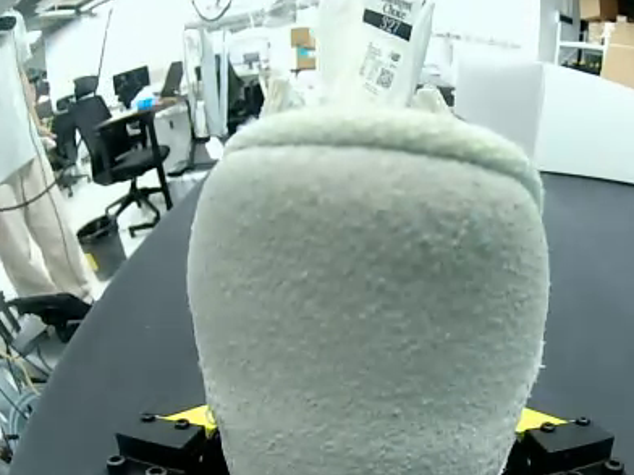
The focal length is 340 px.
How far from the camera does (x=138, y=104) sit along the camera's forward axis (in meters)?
1.616

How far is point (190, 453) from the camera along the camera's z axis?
6.4cm

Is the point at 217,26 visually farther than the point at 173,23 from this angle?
No

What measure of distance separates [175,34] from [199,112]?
293.6 centimetres

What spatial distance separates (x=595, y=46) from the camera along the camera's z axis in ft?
8.412

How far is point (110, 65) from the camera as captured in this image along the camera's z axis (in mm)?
4017

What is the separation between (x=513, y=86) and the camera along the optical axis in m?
0.382

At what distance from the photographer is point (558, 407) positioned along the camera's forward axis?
0.353ft

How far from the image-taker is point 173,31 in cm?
380.8

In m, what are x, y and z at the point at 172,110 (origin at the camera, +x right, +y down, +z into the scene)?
(-1.100, -0.964, 2.288)

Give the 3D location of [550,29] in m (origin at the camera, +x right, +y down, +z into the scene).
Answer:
(2.997, -3.045, 3.258)

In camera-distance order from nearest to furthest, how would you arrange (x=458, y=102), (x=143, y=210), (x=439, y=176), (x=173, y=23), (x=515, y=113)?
(x=439, y=176) < (x=515, y=113) < (x=458, y=102) < (x=143, y=210) < (x=173, y=23)

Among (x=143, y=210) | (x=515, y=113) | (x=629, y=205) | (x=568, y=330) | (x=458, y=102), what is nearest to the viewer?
(x=568, y=330)

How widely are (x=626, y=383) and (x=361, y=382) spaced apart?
16.5 cm

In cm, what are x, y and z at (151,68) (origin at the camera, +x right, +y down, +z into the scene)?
(-243.5, -245.8, 407.9)

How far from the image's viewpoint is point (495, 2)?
3.121 metres

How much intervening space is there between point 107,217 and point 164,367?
1843 mm

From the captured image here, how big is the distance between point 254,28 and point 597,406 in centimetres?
217.1

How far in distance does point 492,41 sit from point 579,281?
4355 mm

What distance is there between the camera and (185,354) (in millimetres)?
162

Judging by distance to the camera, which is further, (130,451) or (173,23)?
(173,23)

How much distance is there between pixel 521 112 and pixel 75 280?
159.3cm
